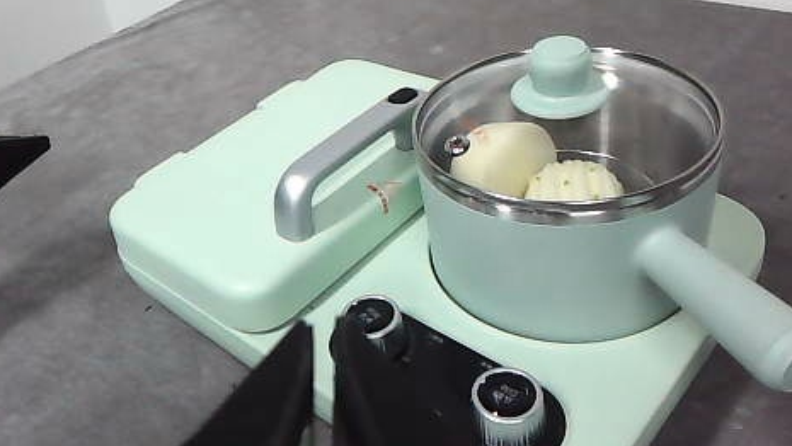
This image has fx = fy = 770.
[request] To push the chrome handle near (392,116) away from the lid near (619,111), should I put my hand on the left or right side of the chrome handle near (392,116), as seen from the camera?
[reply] Right
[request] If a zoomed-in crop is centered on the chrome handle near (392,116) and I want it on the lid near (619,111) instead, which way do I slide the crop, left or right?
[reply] Right
